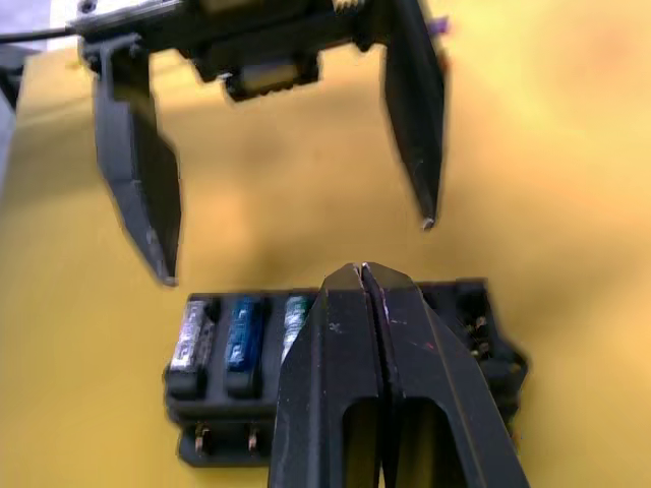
Exceeds 0.9 inches in width: the blue fuse at column 245, row 332?
No
Give the depth of the blue fuse at column 245, row 332 relative to the camera. Reply in plain English.
The photo places the blue fuse at column 245, row 332 at a depth of 5 inches.
How far away from the viewer does the green fuse at column 297, row 304 sit? Reply in plain English.
In camera coordinates, the green fuse at column 297, row 304 has a depth of 5 inches.
